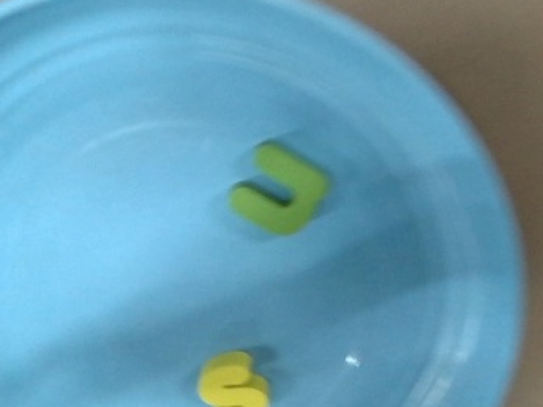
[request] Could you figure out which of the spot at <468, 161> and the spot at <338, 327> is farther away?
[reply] spot at <338, 327>
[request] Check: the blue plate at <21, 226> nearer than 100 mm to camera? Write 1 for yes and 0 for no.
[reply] 0
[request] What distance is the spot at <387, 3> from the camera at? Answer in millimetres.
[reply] 174
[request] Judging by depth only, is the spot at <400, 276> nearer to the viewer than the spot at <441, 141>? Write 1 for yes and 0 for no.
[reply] 0
